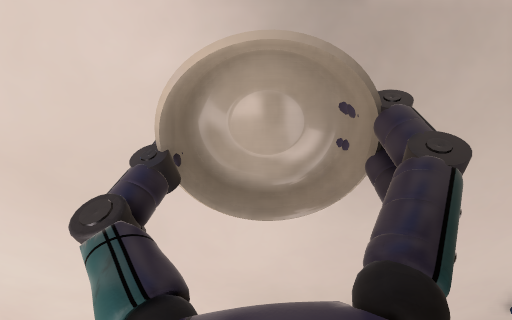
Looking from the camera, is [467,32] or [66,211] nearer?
[467,32]

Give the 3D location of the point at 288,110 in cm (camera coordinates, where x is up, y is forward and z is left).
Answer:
(1.7, 8.9, -1.1)

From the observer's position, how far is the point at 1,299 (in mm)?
405

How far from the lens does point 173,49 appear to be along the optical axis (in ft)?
0.526

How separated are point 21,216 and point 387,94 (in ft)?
1.140

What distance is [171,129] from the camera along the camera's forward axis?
79 mm

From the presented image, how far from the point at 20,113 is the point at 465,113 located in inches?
12.63

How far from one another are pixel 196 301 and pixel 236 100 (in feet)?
1.344

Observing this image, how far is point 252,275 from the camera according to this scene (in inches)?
13.84

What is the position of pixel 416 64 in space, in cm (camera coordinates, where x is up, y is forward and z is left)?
(6.0, 16.6, -10.1)

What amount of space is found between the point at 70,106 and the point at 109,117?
0.026m

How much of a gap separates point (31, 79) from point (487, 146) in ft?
1.102

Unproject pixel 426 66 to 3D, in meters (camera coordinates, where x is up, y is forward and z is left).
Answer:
(0.059, 0.167, -0.108)

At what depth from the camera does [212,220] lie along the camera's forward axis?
0.894ft

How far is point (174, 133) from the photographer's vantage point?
82 millimetres

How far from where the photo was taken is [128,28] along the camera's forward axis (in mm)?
153

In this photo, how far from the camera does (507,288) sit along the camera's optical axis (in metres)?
0.375

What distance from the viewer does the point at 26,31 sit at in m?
0.154

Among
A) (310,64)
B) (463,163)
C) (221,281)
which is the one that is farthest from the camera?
(221,281)

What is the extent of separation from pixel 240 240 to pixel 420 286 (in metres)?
0.274

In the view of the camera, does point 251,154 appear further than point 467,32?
No

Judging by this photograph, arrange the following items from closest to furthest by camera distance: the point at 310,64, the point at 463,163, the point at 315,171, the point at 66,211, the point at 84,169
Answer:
the point at 463,163
the point at 310,64
the point at 315,171
the point at 84,169
the point at 66,211

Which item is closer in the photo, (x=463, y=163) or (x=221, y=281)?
(x=463, y=163)
